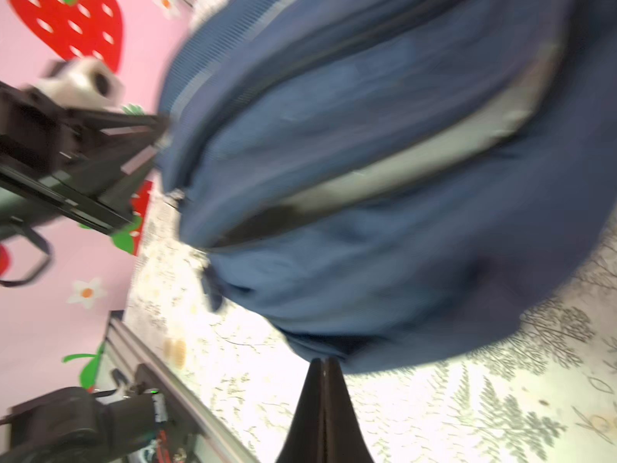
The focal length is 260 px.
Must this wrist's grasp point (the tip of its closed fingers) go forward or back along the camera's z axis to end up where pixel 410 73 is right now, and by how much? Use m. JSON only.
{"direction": "forward", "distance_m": 0.023}

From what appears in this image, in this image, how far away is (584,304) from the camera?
13.5 cm

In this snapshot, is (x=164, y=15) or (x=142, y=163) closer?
(x=142, y=163)

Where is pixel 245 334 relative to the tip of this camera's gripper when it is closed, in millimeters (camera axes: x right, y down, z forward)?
(-80, 66, 223)

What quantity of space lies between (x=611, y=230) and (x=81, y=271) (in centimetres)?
77.9

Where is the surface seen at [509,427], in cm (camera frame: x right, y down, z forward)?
(12.1, 11.0, 15.0)

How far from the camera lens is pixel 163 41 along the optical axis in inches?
24.93

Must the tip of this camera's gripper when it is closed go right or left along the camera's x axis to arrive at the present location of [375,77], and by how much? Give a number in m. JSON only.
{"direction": "right", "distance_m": 0.028}

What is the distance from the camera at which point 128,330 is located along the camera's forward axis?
55.0 cm

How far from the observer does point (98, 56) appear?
1.826 ft

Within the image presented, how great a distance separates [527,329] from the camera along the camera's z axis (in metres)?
0.150

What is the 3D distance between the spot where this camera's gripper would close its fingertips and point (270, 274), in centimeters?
9.4

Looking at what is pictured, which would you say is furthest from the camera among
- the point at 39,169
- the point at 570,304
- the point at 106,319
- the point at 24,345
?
the point at 106,319

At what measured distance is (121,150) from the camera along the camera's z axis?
184 millimetres

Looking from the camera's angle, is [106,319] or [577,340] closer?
[577,340]

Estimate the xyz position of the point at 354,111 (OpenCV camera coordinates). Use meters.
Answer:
(0.024, -0.056, 0.127)

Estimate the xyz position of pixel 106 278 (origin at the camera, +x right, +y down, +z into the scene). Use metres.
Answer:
(-0.443, 0.096, 0.606)

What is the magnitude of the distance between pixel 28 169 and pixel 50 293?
530 mm

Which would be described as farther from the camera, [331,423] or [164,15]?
[164,15]

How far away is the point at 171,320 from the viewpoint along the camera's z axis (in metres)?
0.442

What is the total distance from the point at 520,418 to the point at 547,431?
1.3 centimetres

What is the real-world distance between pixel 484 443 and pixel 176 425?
0.363m

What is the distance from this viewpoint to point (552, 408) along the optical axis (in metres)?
0.139

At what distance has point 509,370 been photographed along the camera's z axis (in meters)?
0.153

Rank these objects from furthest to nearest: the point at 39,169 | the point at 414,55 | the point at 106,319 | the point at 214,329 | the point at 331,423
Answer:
the point at 106,319, the point at 214,329, the point at 39,169, the point at 414,55, the point at 331,423

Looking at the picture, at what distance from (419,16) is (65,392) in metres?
0.467

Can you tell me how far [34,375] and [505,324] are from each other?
0.783m
